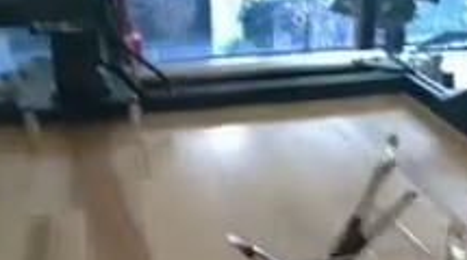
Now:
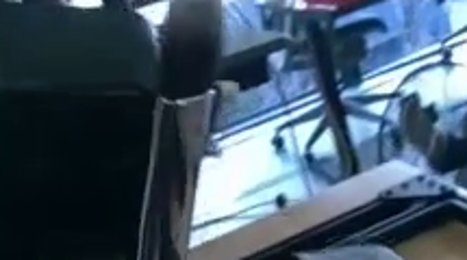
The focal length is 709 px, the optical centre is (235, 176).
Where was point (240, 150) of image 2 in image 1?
hidden
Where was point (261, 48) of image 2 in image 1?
out of view
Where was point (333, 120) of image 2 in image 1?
hidden
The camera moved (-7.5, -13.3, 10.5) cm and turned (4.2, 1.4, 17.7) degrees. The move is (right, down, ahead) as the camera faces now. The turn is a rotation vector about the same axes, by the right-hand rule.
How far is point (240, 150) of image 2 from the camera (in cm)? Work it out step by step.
Same point in image 1: hidden, so can't triangulate
Depth ≈ 343.3 cm
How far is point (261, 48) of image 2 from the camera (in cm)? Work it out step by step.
Same point in image 1: out of view, so can't triangulate
Depth ≈ 109.7 cm
